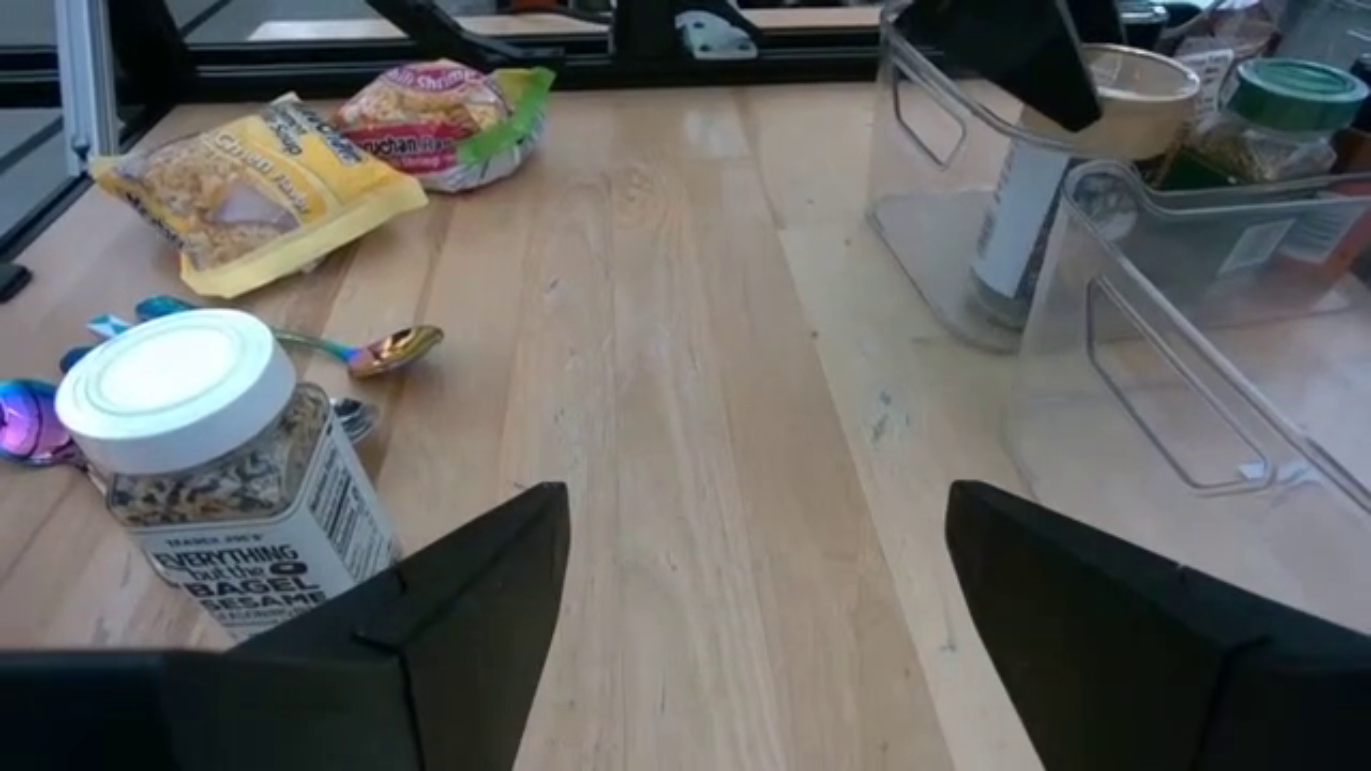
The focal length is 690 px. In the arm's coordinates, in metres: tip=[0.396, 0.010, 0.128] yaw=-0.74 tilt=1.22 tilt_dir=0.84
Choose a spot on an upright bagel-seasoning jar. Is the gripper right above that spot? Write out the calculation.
Upright bagel-seasoning jar: pixel (204, 472)
Going straight down, the gripper lands: below the image
Offset right in the image ≈ -0.123 m
Offset up in the image ≈ 0.037 m
Image right, in the arm's axes = (cos(yaw), sin(yaw)) = (cos(-0.74), sin(-0.74)) = (0.738, -0.674)
Image up, in the arm's axes = (-sin(yaw), cos(yaw)) = (0.674, 0.738)
Move = offset right · image right + offset up · image up = -0.123 · (0.738, -0.674) + 0.037 · (0.674, 0.738) = (-0.066, 0.110) m
New position = tip + move = (0.396, 0.010) + (-0.066, 0.110) = (0.330, 0.120) m
Length of the move = √((-0.066)² + 0.110²) = 0.128 m
Lined up (within 0.02 m)? 0.128 ≥ 0.02, so no
